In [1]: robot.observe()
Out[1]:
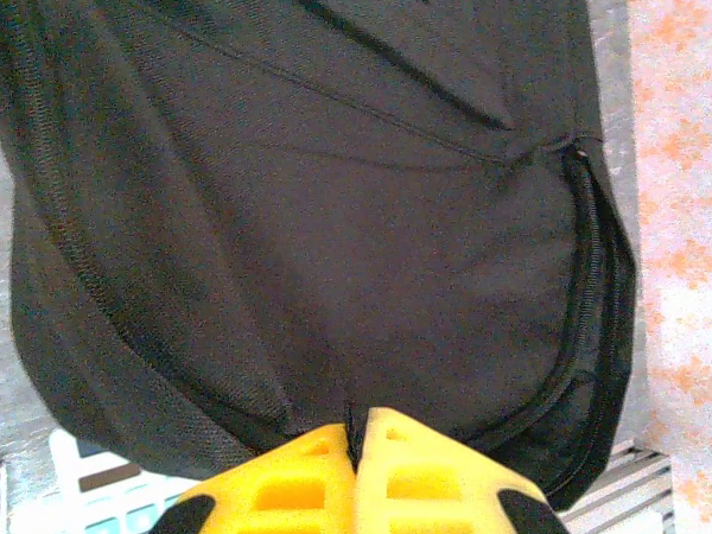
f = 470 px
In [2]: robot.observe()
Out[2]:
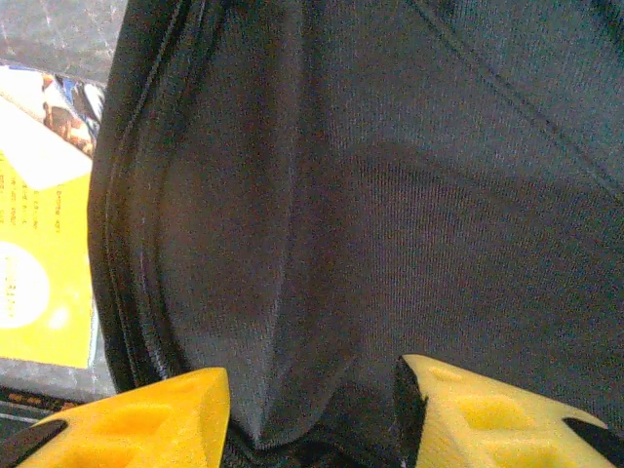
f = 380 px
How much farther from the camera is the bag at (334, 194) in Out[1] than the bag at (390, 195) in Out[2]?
4.9 cm
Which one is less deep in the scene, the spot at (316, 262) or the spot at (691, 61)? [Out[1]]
The spot at (316, 262)
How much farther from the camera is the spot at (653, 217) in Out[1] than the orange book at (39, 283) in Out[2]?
36.9 cm
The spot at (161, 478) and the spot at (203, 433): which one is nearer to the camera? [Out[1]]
The spot at (203, 433)
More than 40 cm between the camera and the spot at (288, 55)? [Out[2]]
No
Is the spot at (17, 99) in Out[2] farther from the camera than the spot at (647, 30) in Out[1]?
No
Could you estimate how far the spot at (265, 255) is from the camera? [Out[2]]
Approx. 18.9 cm
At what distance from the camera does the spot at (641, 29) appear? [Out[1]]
Approx. 56.6 cm
